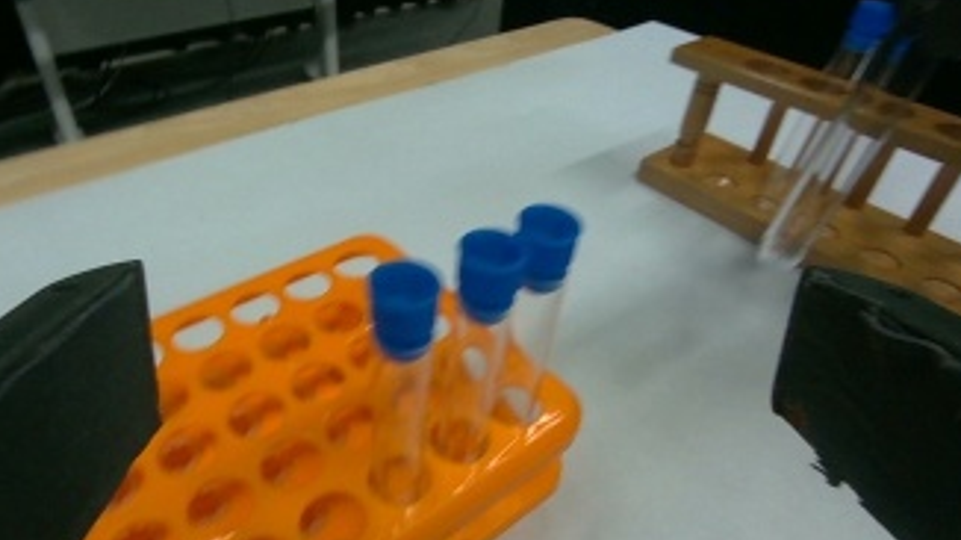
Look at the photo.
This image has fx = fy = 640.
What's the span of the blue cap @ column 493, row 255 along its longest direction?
About 2.2 centimetres.
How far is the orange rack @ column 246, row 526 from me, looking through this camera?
About 17.1 centimetres.
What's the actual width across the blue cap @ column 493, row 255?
About 1.4 centimetres.
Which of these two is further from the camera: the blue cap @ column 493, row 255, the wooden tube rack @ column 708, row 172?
The wooden tube rack.
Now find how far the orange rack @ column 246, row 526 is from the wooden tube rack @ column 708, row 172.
About 33.3 centimetres.
